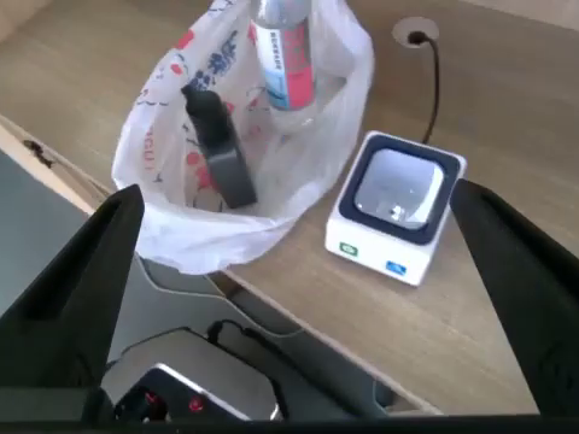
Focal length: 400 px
d(the surface at [404, 351], the surface at [417, 332]) - 2.2 cm
the surface at [209, 241] z distance from camera - 36.7 cm
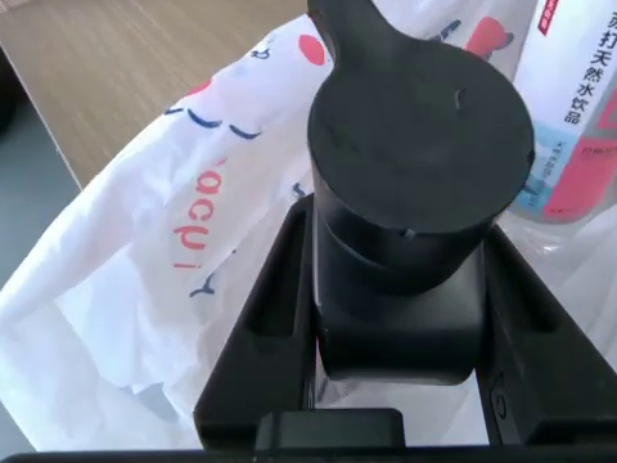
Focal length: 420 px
d(the surface at [44, 196], the surface at [237, 120]) - 150.4 cm
the surface at [59, 309] z distance from camera - 11.6 cm
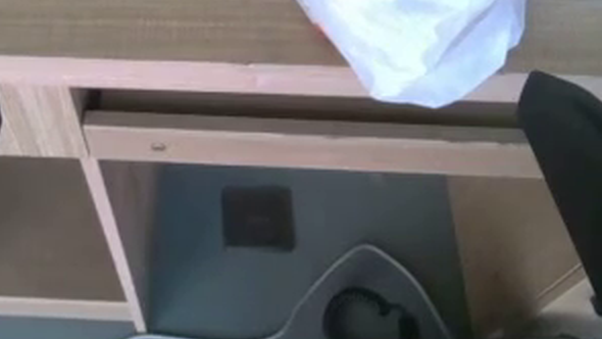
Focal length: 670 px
d(the surface at [411, 94], the surface at [62, 235]) - 74.6 cm
the surface at [217, 209] z distance from camera - 115.0 cm
